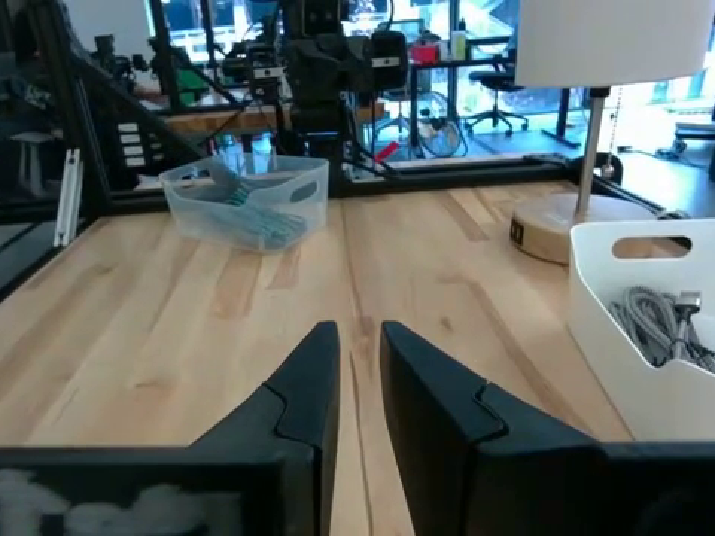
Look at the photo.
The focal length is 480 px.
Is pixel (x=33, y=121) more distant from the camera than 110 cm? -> no
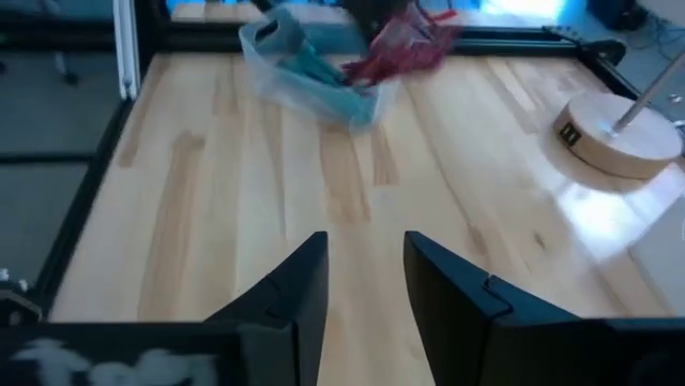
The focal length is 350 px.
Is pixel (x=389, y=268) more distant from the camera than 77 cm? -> no
